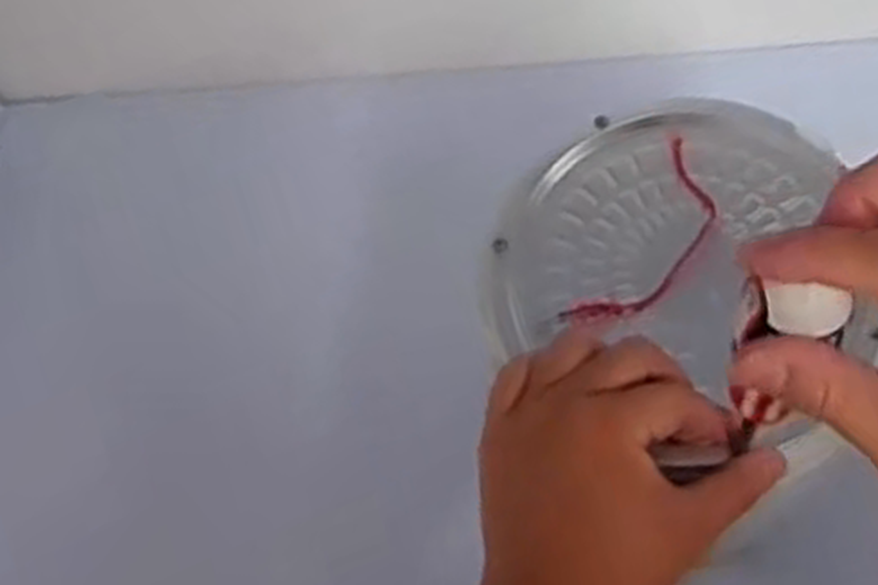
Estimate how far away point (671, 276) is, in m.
0.591
